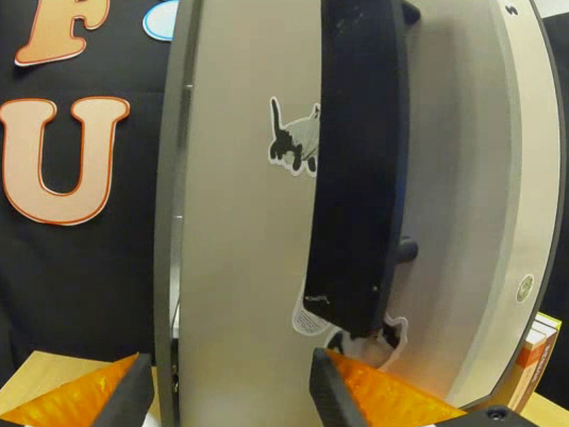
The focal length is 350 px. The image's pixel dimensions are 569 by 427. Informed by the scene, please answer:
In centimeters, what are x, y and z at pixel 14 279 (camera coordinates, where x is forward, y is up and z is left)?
(58.0, -18.1, 60.4)

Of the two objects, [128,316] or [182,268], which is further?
[128,316]

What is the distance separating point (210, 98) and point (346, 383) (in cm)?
22.8

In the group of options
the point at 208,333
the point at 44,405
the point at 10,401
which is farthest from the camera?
the point at 10,401

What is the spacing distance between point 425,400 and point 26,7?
97.6 centimetres

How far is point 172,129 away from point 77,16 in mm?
615

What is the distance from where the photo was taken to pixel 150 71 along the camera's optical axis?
589mm

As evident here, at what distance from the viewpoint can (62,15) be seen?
20.40 inches

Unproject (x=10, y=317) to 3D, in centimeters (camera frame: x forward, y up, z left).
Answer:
(59.6, -30.6, 65.7)

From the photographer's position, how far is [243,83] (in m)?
0.205

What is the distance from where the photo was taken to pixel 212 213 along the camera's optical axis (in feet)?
0.778

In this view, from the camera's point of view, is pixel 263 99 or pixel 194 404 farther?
pixel 194 404

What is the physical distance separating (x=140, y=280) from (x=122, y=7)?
2.282 feet

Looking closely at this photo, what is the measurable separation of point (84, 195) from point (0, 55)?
1.455ft

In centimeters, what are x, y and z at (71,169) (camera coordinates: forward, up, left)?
(56.7, 9.7, 41.4)

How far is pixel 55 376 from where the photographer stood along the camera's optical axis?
1.696ft

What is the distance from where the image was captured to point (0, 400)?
37.1 centimetres

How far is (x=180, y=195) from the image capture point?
0.892 ft

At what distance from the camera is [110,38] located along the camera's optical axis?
1.839 ft

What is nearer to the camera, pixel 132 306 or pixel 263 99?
pixel 263 99

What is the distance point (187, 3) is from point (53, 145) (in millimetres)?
481

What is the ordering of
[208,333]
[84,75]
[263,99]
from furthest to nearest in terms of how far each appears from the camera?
[84,75] > [208,333] > [263,99]

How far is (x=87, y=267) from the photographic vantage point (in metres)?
0.612
